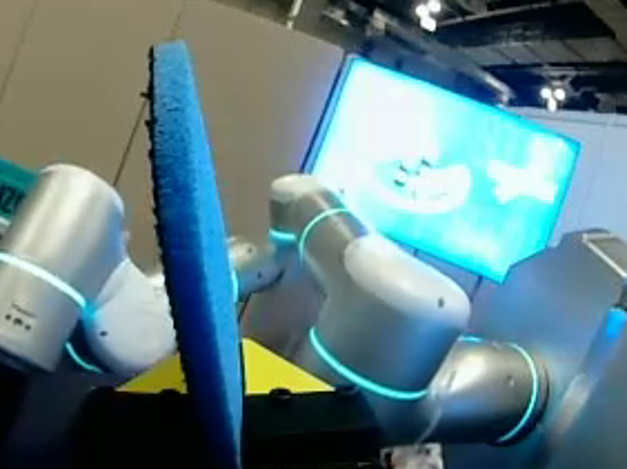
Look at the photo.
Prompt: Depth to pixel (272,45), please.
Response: 6.8 ft.

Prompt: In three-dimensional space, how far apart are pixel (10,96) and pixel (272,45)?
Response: 4.5 ft.

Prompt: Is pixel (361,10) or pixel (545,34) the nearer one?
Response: Pixel (545,34).

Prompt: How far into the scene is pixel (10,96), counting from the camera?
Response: 6.3 ft.

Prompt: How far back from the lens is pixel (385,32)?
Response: 22.3 ft.

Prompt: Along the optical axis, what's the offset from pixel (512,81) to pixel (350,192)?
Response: -15.9 ft.

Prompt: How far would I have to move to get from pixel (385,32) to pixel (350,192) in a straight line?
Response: 18.8 ft.

